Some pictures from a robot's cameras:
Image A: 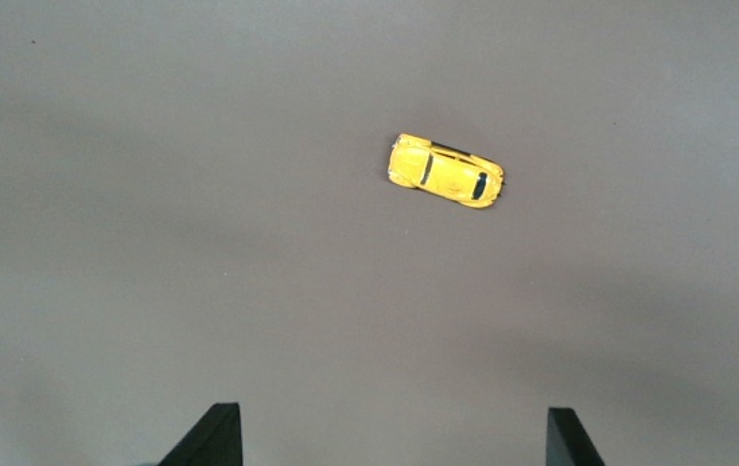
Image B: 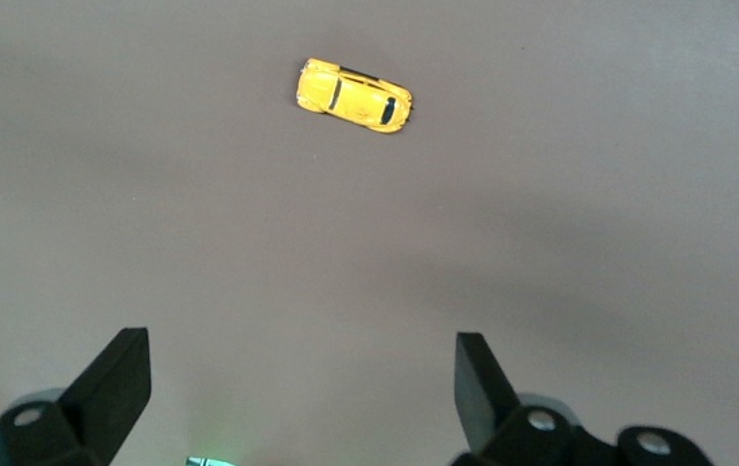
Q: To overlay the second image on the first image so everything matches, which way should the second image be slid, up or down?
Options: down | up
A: down
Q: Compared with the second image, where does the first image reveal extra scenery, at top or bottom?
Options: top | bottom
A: top
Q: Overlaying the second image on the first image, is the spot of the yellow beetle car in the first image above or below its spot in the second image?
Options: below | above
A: below
